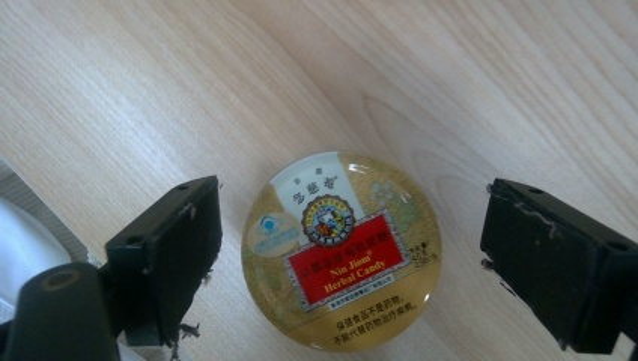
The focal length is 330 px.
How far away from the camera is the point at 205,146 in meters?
0.137

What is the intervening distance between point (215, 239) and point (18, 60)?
12.1 centimetres

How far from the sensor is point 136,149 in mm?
137

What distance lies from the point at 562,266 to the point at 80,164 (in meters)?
0.169

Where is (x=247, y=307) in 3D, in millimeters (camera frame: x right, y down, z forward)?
(-30, 53, 137)

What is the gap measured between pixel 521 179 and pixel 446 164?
33 millimetres

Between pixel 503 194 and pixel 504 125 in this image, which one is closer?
pixel 503 194

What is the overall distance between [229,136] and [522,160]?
12.5cm

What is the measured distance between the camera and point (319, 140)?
138 millimetres

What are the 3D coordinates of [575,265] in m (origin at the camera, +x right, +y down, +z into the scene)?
(0.053, 0.017, 0.066)

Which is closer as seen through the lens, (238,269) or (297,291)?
(297,291)

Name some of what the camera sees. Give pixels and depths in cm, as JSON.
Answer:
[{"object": "round candy tin", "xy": [340, 250], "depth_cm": 11.4}]

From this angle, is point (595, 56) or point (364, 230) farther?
point (595, 56)

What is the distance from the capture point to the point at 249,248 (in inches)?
4.51

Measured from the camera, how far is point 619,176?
0.139 metres

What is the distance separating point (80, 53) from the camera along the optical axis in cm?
13.7

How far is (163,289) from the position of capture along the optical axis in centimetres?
6.8

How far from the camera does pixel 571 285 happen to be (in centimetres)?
6.7
